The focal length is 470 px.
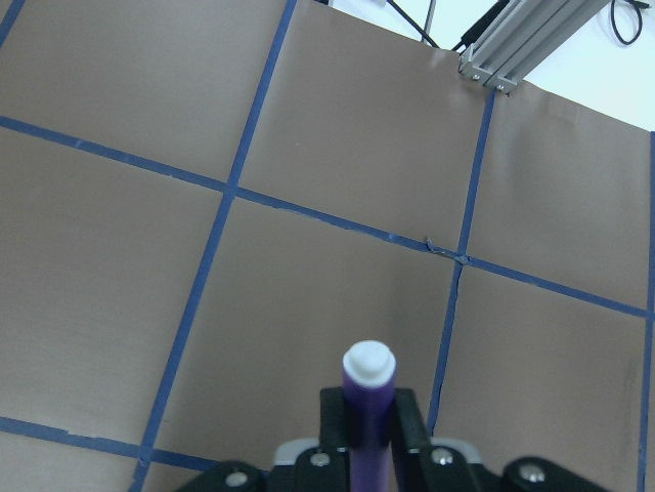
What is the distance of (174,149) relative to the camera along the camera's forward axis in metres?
0.450

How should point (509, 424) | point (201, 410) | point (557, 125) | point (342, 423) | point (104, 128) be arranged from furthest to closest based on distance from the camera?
1. point (557, 125)
2. point (509, 424)
3. point (104, 128)
4. point (201, 410)
5. point (342, 423)

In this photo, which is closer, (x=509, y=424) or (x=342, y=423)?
(x=342, y=423)

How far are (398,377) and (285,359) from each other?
0.364 ft

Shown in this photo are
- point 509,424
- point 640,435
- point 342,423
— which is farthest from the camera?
point 640,435

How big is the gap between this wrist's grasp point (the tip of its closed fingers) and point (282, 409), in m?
0.281

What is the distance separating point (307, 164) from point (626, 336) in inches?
15.75

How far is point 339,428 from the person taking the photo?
129 mm

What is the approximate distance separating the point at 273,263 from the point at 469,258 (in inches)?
8.13

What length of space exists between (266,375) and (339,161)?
8.78 inches

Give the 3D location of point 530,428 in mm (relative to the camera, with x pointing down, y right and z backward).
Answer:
(181, 200, -474)

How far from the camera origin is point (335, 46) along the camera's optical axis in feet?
1.699

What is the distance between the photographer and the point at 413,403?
0.139 meters

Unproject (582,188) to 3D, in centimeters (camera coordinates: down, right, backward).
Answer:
(-7.0, 29.6, -55.6)

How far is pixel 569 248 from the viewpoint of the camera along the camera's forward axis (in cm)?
53.4

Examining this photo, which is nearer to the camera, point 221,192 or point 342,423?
point 342,423

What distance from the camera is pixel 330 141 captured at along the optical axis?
1.610 ft

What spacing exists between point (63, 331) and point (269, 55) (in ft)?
1.080

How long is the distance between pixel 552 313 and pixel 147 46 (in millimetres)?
498

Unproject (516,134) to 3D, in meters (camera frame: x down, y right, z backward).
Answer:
(-0.131, 0.215, -0.550)

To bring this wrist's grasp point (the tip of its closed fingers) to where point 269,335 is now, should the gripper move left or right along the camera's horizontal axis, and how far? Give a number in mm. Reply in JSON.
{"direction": "left", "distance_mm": 68}

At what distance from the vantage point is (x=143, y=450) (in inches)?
15.29

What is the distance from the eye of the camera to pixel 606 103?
2.049ft

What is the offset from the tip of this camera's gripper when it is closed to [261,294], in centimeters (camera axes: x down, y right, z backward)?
(-1.4, -7.6, -28.0)

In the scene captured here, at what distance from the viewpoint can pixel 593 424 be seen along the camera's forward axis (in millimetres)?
493

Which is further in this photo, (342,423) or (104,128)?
(104,128)

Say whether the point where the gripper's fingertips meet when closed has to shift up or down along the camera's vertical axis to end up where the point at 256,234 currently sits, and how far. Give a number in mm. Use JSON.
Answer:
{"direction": "up", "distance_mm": 70}
